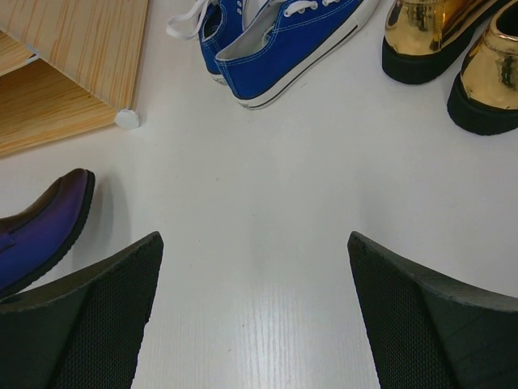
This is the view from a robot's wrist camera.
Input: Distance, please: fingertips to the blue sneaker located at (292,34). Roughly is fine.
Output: 12 inches
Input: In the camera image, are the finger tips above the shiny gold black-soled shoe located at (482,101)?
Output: No
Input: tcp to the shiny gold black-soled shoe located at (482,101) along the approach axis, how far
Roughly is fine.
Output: 6 inches
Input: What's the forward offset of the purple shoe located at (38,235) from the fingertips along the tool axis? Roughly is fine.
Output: 5 inches
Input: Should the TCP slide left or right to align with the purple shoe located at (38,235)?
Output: Left
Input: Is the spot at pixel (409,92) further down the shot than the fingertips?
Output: No
